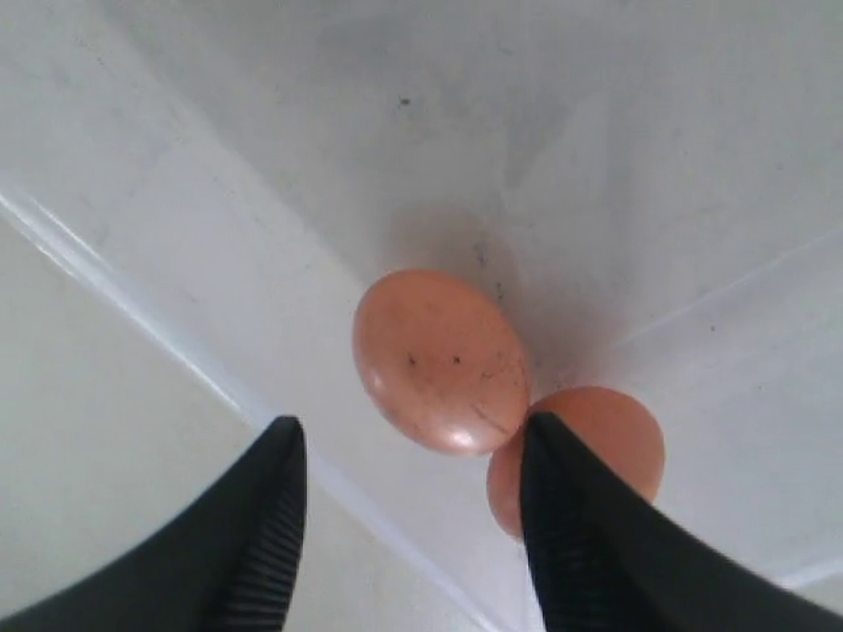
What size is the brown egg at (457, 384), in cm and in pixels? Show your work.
Physical size ≈ 5.1 cm
Opposite edges: (384, 278), (499, 445)
Size in the image = √((499 - 384)² + (445 - 278)²) = 203 px
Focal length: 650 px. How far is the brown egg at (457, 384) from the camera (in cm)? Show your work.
Depth = focal length · physical size / size in the image = 650 · 5.1 / 203 = 16.3 cm
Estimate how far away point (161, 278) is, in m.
0.20
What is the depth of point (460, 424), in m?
0.16
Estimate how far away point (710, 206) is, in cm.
18.2
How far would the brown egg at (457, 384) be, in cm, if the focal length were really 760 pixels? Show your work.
Depth = focal length · physical size / size in the image = 760 · 5.1 / 203 = 19.1 cm
